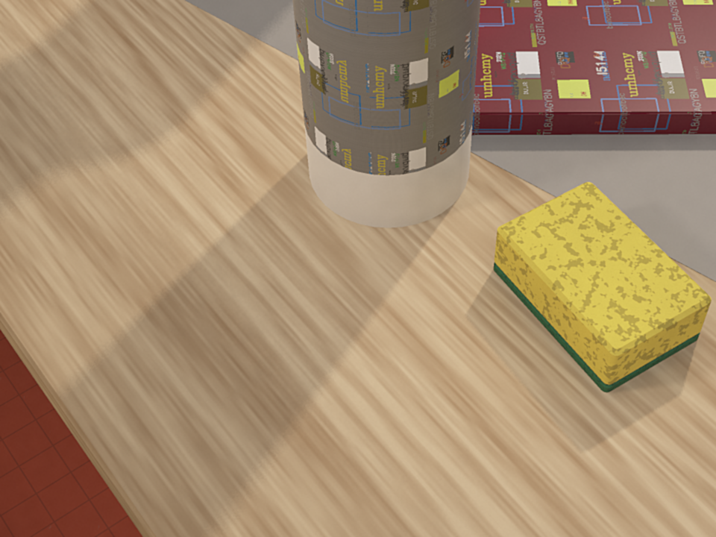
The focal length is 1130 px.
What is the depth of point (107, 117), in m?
0.651
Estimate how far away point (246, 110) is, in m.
0.652
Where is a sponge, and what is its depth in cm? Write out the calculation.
Pixel: (600, 286)
Edges: (534, 208), (668, 357)
Apparent size = sqrt((668 - 534)**2 + (357 - 208)**2) = 200 px
Real size ~ 9.5 cm
Depth = focal length * real size / apparent size = 1130 * 9.5 / 200 = 53.7 cm
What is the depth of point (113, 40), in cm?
69.4
